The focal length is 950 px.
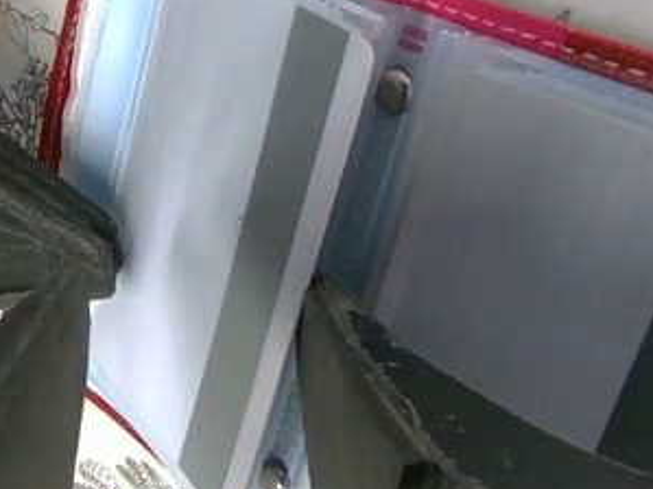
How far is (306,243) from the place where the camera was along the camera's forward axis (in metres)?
0.154

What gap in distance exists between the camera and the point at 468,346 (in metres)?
0.147

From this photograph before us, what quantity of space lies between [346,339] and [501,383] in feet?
0.133

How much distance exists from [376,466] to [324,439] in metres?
0.034

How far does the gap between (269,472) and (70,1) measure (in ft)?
0.344

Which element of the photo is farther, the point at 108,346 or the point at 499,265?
the point at 108,346

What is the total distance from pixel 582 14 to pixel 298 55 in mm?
43

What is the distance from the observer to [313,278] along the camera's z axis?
6.19 inches

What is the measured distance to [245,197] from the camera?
160mm

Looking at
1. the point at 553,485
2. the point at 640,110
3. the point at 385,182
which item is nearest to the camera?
the point at 553,485

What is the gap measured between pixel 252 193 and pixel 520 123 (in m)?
0.046

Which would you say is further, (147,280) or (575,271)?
(147,280)

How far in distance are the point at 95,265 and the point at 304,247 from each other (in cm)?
4.4

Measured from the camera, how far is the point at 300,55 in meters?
0.150

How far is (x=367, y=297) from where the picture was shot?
0.157 meters

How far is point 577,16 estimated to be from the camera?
0.143 m

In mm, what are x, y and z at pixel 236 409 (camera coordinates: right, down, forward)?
(-16, 28, 165)

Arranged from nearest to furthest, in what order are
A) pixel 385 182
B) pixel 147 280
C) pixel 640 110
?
pixel 640 110 → pixel 385 182 → pixel 147 280

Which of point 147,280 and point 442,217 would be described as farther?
point 147,280

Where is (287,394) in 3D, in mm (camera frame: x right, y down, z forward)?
(-7, 26, 166)

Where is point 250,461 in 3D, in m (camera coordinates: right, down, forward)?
(-0.014, 0.037, 0.164)

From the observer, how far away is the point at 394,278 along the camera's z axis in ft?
0.503

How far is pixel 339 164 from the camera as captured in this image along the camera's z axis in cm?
14.8
